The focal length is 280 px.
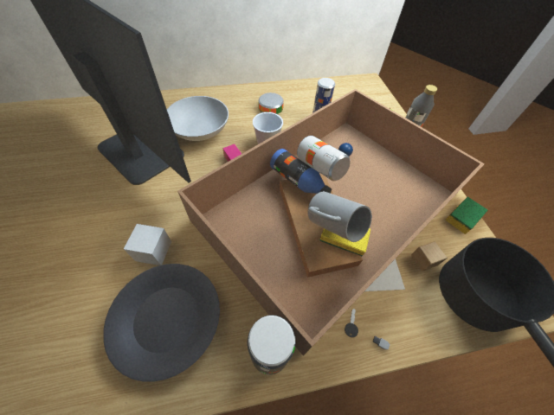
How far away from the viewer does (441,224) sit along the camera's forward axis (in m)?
0.710

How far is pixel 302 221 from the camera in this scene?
2.154 feet

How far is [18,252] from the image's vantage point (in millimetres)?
626

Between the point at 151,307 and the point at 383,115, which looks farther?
the point at 383,115

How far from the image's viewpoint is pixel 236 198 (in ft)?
2.393

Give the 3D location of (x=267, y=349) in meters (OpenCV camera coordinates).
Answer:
(-0.013, 0.207, 0.402)

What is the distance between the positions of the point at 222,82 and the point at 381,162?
63.2 cm

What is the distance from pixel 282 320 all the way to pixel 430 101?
743 mm

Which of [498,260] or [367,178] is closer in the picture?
[498,260]

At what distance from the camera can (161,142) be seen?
1.981ft

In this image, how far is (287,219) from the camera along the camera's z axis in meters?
0.699

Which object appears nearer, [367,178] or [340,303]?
[340,303]

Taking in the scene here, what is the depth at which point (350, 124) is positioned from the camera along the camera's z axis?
91.3 centimetres

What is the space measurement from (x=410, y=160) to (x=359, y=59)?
1.605 ft

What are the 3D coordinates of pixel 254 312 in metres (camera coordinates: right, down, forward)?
(-0.047, 0.216, 0.571)

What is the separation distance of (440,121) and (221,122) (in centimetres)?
177.2

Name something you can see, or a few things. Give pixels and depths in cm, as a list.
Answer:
- can (324, 93): 82.4 cm
- monitor (117, 86): 58.6 cm
- bowl (197, 118): 90.4 cm
- key (351, 327): 55.8 cm

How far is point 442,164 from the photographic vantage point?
0.744m
